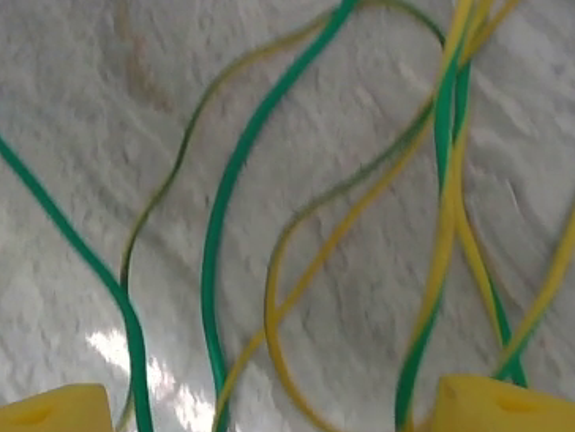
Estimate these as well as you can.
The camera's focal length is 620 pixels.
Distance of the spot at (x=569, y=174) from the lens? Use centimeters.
13.7 cm
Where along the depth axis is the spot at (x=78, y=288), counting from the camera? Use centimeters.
15.5 cm
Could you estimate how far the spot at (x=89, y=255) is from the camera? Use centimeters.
15.5 cm
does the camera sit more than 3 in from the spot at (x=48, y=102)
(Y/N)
Y
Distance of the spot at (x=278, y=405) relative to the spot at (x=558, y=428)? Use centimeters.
8.2 cm
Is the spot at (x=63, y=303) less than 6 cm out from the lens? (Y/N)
N
